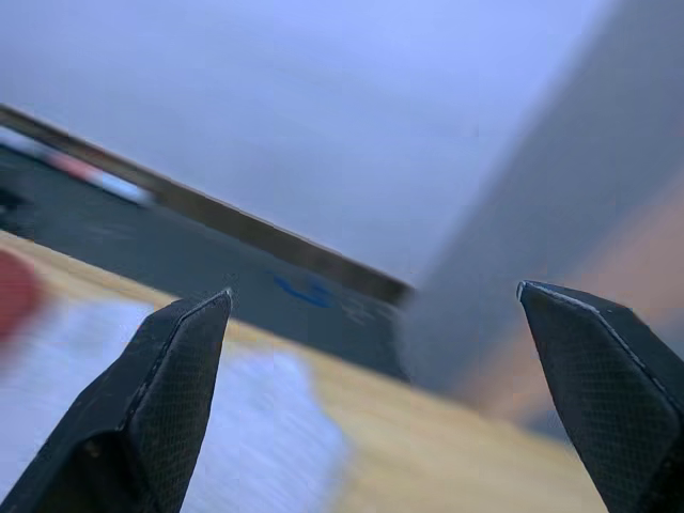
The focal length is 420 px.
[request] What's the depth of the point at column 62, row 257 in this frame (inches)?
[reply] Roughly 10.4 inches
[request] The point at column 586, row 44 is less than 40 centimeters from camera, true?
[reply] No
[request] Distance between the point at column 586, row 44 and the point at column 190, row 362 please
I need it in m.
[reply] Roughly 1.050 meters
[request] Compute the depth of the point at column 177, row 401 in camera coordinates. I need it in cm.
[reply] Roughly 7.0 centimeters
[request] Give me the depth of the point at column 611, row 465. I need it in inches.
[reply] Roughly 2.7 inches
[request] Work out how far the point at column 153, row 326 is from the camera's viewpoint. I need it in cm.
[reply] Roughly 7.4 centimeters
